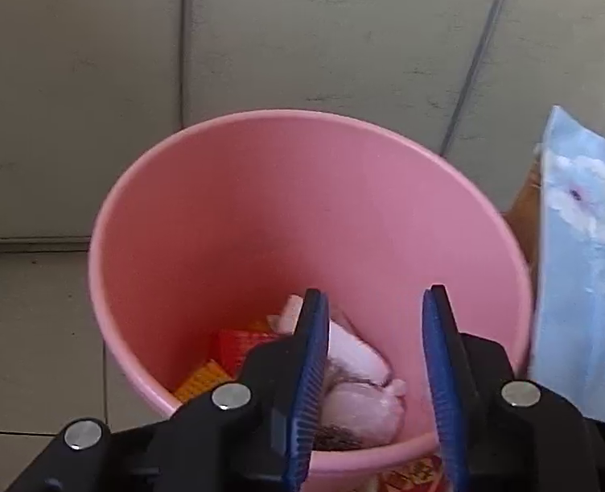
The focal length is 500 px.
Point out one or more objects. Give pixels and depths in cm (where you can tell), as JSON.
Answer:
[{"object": "yellow foam net", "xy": [201, 378]}, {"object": "pink bin", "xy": [253, 212], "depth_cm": 35.7}]

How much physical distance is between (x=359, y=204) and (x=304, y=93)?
1.074 ft

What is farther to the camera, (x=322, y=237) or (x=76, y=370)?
(x=76, y=370)

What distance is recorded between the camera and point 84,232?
74.1 cm

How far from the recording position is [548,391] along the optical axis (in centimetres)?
7.8

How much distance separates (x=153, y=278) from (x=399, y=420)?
21.1 centimetres

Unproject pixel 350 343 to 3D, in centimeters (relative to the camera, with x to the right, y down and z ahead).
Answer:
(3.8, 8.0, 40.3)

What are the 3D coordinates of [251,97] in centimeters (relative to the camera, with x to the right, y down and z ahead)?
(-6.9, -18.8, 61.8)

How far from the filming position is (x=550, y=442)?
6.7 centimetres

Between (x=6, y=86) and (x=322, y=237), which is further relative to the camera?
(x=6, y=86)

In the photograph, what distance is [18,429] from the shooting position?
0.582 metres

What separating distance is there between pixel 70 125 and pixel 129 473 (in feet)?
2.018

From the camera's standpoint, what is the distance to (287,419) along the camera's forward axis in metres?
0.084

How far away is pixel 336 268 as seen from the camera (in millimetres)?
395

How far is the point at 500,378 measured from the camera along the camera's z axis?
8.9 centimetres

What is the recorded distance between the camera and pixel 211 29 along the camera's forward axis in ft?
1.747

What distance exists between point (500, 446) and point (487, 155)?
78.1cm

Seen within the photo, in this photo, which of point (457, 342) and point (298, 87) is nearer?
point (457, 342)
